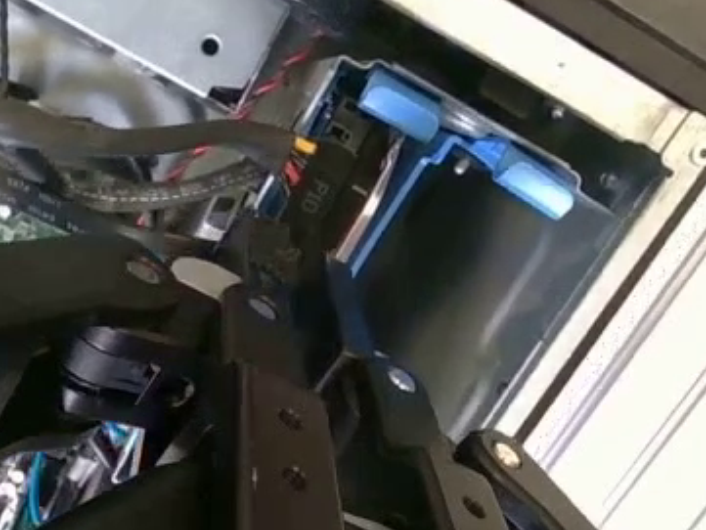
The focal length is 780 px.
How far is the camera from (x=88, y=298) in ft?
0.314

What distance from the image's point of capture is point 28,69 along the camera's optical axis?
0.287 metres

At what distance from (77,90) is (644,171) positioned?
8.39 inches

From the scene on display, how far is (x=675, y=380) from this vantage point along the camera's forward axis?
0.365 m

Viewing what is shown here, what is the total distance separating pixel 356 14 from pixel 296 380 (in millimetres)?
96

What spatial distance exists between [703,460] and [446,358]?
0.719ft

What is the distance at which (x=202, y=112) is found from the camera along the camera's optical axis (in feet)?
0.986

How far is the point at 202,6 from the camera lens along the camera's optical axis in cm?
20.7

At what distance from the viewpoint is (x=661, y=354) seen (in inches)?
14.25

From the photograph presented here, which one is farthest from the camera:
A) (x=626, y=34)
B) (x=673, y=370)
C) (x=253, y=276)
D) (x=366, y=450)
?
(x=673, y=370)

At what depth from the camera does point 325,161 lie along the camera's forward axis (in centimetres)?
17.3

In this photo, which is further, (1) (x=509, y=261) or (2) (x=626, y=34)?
(1) (x=509, y=261)

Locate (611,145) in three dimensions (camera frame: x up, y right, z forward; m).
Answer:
(0.024, 0.052, 0.167)

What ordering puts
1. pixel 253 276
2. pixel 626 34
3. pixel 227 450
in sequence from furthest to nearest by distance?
1. pixel 626 34
2. pixel 253 276
3. pixel 227 450

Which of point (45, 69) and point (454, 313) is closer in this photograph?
point (454, 313)

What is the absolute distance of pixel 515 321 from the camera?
195 mm

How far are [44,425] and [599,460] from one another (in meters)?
0.323

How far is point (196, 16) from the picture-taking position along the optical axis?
8.17 inches

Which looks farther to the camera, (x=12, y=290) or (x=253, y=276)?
(x=253, y=276)

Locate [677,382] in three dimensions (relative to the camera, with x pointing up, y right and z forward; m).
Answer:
(-0.054, 0.145, 0.366)

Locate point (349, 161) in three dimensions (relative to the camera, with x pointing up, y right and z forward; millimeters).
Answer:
(23, -1, 174)
